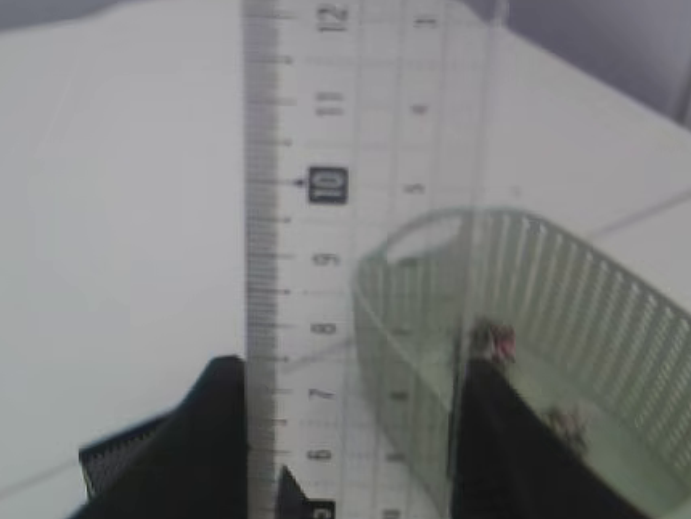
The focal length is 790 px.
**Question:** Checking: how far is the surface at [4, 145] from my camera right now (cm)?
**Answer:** roughly 71.0 cm

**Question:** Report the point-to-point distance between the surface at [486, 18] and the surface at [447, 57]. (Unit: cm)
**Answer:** roughly 0.6 cm

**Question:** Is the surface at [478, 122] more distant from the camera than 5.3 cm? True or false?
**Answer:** true

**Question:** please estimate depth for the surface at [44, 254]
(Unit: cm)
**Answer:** roughly 59.6 cm

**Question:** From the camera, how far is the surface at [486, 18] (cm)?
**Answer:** roughly 9.6 cm

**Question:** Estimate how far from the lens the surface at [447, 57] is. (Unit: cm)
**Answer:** roughly 9.7 cm

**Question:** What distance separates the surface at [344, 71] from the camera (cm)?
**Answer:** roughly 9.8 cm

